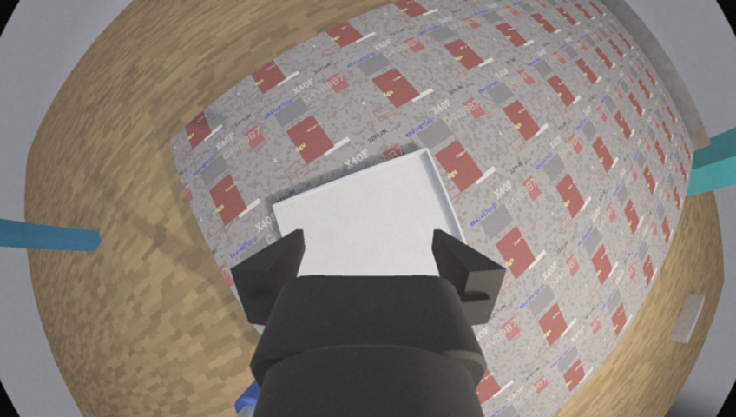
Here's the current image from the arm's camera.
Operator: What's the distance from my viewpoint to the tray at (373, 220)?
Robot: Approx. 0.413 meters
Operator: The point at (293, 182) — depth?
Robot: Approx. 0.427 meters
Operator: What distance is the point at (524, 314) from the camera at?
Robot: Approx. 0.389 meters
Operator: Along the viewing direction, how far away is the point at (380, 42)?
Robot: Approx. 0.465 meters
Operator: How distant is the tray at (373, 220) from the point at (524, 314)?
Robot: Approx. 0.345 meters
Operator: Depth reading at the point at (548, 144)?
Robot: Approx. 0.431 meters
